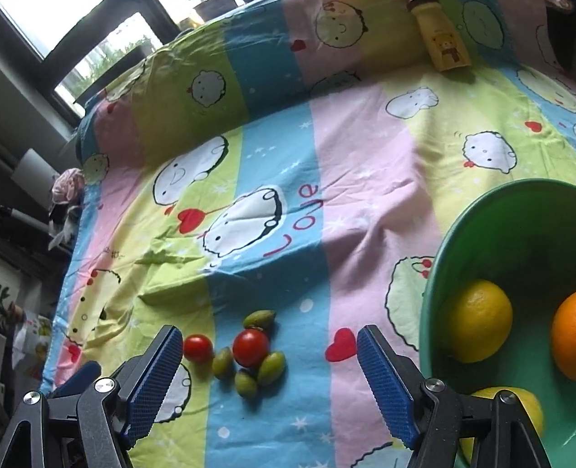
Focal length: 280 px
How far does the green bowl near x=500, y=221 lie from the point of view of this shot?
Roughly 15.9 cm from the viewpoint.
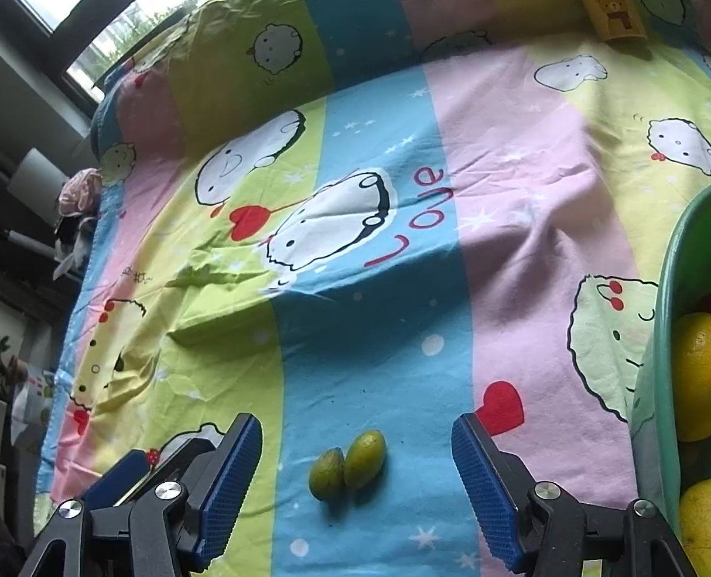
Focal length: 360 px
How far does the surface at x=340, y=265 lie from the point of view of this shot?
Roughly 21.9 cm from the viewpoint.
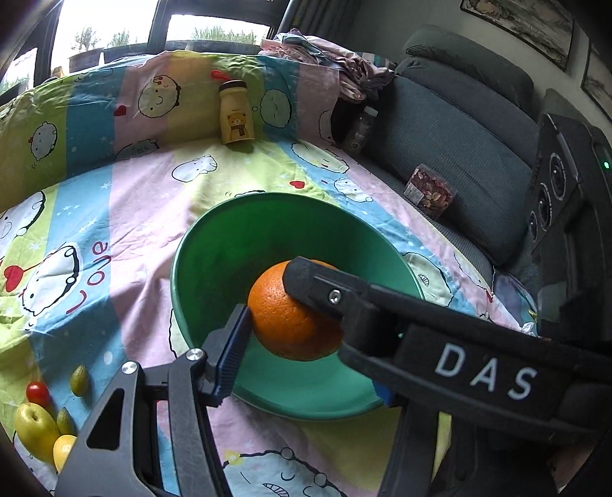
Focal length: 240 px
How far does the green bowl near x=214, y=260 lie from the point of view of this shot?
Roughly 18.9 cm from the viewpoint.
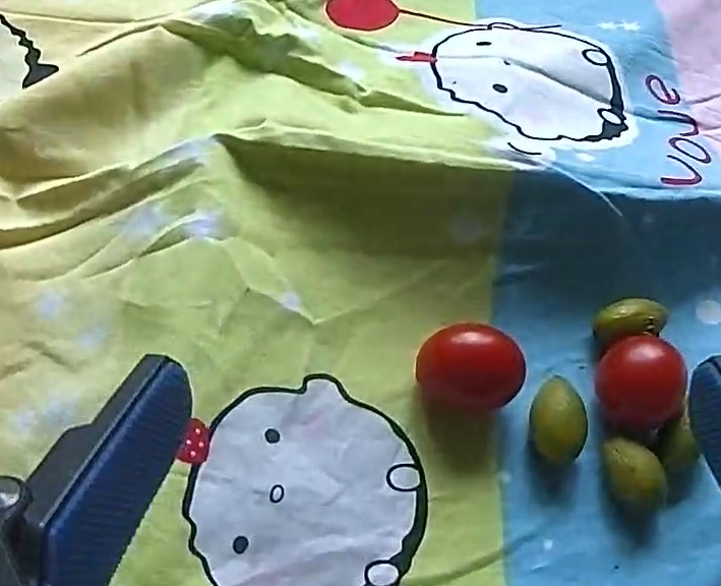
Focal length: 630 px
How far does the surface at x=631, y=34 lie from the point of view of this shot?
Roughly 29.8 cm from the viewpoint.
